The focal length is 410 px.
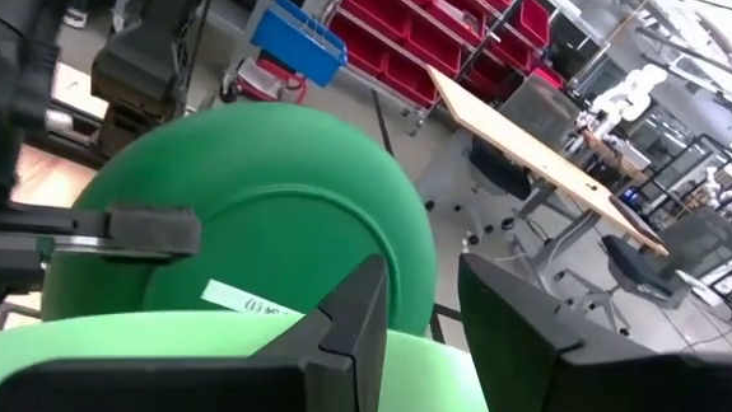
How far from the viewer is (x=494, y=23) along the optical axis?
11.212 ft

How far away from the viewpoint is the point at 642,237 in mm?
2447

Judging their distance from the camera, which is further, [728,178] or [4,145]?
[728,178]

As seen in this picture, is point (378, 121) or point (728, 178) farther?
point (728, 178)

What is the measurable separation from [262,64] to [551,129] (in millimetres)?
2154

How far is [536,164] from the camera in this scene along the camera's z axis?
2.197 meters

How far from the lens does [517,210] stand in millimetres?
3558

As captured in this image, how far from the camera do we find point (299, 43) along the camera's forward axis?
88.49 inches

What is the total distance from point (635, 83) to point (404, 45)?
172.0cm

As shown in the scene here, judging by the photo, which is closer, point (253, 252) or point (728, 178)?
point (253, 252)

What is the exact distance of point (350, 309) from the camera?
0.240ft

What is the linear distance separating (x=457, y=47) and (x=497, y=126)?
1450 millimetres

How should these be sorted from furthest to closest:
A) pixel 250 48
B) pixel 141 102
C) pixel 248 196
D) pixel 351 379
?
1. pixel 250 48
2. pixel 141 102
3. pixel 248 196
4. pixel 351 379

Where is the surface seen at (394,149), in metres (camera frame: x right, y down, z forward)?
(0.220, -0.440, 3.184)

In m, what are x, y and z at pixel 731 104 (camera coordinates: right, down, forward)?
(4.171, -1.156, 4.473)

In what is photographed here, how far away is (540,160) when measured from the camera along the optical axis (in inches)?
92.14

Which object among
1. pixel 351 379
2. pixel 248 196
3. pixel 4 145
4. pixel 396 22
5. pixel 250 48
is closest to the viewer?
pixel 351 379

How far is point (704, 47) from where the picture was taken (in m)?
4.426

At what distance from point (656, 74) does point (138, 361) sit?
350.6 centimetres

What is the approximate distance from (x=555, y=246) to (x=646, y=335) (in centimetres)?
116.8

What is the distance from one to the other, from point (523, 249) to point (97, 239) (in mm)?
3353

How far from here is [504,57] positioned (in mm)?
3627

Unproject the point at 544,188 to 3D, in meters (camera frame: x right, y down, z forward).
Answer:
(1.356, -0.131, 3.070)
